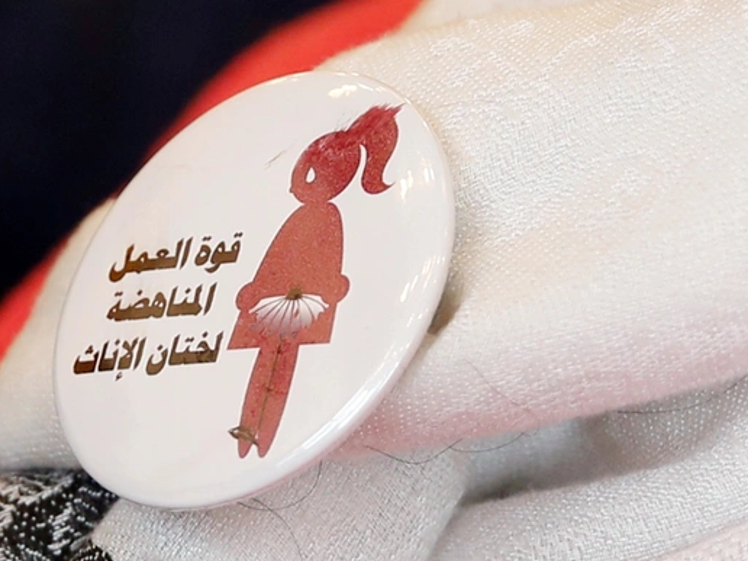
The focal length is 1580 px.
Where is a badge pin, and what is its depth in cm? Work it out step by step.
Position in the image: (254, 290)
Endpoints: (106, 486), (402, 99)
Size in the image = sqrt((402 - 106)**2 + (486 - 99)**2) = 487 px
True size ~ 5.7 cm
Distance from the camera = focal length * true size / size in the image = 1580 * 5.7 / 487 = 18.5 cm
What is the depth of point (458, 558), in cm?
20.2
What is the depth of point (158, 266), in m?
0.194
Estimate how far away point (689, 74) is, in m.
0.178
